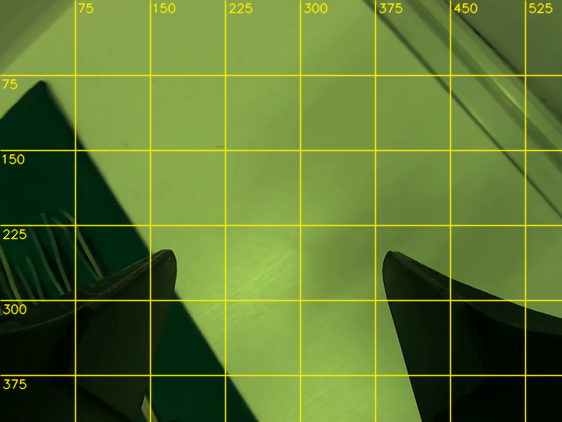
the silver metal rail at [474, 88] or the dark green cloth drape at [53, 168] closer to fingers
silver metal rail
